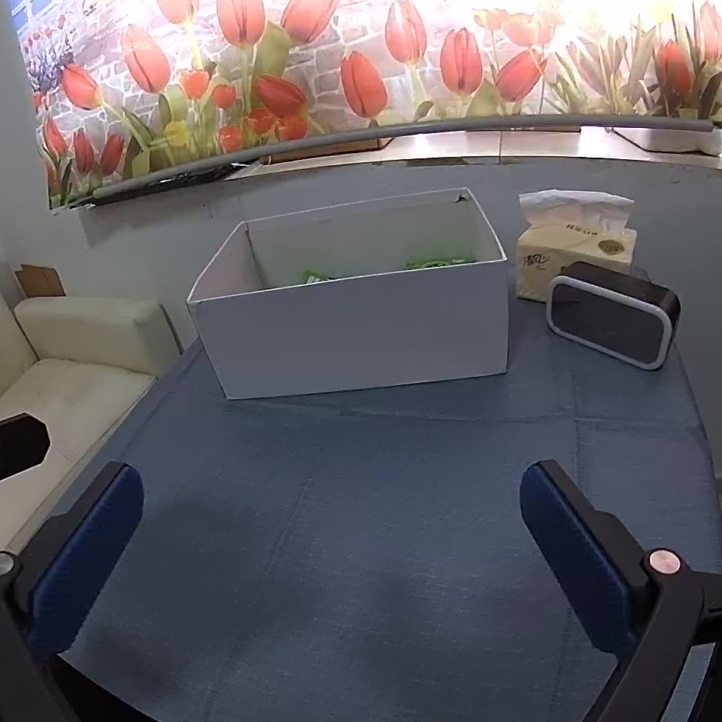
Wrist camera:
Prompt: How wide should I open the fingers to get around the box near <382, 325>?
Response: 28.0 cm

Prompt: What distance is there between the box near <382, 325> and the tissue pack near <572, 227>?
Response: 25.7 cm

